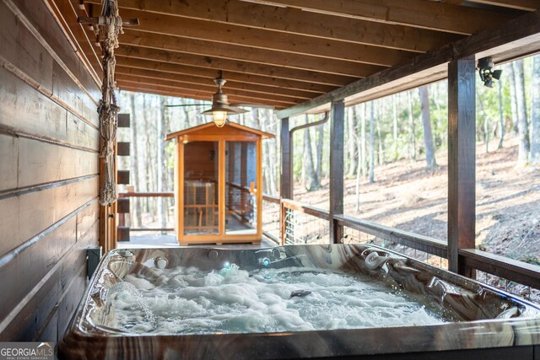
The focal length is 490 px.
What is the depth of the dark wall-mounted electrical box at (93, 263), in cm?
360.0
